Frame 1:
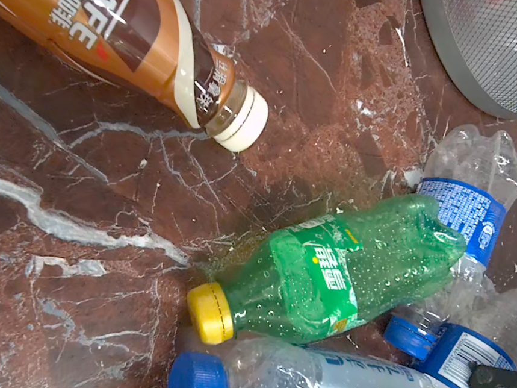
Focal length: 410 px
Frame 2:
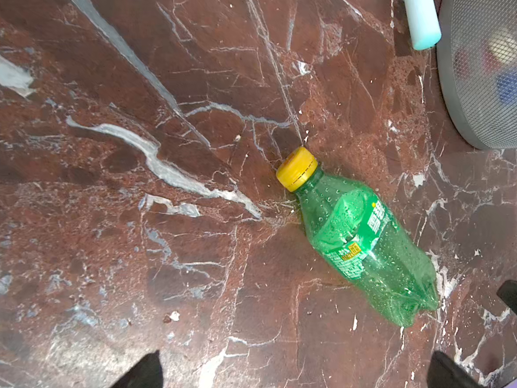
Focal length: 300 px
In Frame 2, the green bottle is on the right.
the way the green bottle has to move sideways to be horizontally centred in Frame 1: left.
